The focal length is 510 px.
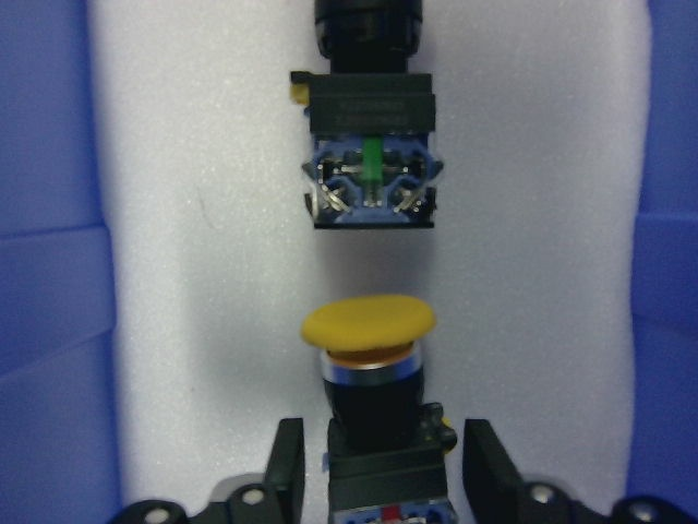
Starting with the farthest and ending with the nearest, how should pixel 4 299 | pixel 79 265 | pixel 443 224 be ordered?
pixel 443 224 > pixel 79 265 > pixel 4 299

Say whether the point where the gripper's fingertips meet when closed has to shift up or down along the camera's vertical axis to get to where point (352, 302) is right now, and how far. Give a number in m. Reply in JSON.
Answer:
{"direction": "up", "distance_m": 0.045}

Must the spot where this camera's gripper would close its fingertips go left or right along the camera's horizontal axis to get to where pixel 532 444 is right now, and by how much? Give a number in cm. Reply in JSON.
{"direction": "right", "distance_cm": 4.9}

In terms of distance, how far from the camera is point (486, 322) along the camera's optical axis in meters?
0.168

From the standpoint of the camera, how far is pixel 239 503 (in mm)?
107

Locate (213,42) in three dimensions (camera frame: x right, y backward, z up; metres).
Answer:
(-0.043, -0.155, 0.068)

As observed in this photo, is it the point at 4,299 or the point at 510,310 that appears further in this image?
the point at 510,310

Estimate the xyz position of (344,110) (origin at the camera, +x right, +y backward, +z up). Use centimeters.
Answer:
(-0.2, -12.8, 3.9)

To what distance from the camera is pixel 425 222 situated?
0.441 feet

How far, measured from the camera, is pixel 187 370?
0.547 feet

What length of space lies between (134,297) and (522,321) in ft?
0.417

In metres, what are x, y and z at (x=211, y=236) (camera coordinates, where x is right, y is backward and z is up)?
(-0.045, -0.162, 0.009)

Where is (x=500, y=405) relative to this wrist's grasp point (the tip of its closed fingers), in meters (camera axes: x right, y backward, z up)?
(0.038, -0.011, 0.010)

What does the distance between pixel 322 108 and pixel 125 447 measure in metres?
0.128

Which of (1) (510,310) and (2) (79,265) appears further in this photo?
(1) (510,310)

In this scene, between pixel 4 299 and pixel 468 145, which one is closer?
pixel 4 299

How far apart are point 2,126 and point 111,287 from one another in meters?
0.060

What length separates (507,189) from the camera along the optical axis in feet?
0.534

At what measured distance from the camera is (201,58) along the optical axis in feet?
0.510

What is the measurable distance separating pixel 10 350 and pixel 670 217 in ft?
0.583

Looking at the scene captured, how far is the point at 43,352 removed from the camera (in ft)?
0.419

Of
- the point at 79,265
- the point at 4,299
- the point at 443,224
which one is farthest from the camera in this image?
the point at 443,224

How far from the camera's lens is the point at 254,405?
16.9cm

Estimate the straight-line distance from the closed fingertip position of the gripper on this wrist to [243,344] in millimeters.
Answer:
58

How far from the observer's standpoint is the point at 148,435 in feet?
0.553

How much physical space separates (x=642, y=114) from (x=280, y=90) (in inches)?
4.50

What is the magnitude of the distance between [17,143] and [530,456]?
0.178 meters
